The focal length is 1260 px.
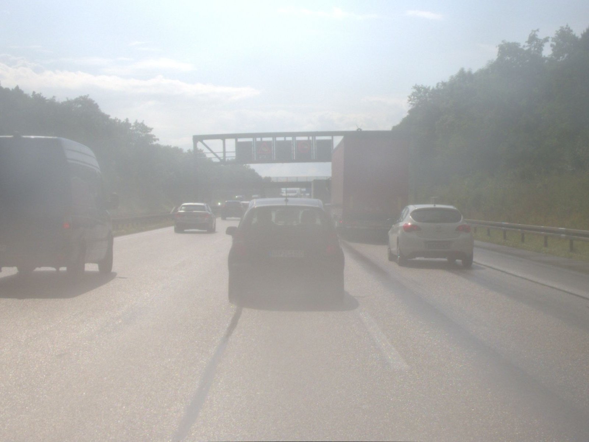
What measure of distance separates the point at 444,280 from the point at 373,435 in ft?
54.6

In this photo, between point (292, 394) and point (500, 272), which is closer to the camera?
point (292, 394)

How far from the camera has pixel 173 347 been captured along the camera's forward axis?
42.5ft

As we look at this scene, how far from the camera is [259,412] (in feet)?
29.3

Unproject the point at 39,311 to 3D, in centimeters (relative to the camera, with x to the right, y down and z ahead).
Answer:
(-343, 121, 1704)

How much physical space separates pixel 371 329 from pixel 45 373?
5.09m

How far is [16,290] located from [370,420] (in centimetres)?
1318

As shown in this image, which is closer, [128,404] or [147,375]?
[128,404]

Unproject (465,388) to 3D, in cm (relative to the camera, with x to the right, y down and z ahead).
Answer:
(139, 135, 1025)

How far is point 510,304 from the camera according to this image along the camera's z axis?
1875 cm

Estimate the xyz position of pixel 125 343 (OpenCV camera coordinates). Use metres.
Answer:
(-1.82, 1.32, 13.63)

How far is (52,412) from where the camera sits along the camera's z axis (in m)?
9.10

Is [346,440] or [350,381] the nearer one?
[346,440]

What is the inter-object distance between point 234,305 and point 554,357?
653cm

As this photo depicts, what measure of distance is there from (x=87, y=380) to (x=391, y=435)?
10.6 ft

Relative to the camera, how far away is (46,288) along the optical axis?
843 inches

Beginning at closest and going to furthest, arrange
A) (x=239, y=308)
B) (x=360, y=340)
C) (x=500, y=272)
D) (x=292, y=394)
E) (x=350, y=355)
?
(x=292, y=394) → (x=350, y=355) → (x=360, y=340) → (x=239, y=308) → (x=500, y=272)

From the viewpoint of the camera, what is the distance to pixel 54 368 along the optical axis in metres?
11.2

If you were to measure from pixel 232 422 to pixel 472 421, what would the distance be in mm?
1670

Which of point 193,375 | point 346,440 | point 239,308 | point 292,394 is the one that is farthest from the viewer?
point 239,308

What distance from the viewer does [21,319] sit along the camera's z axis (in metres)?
15.6

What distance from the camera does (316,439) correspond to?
8.14 m

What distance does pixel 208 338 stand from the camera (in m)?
13.9
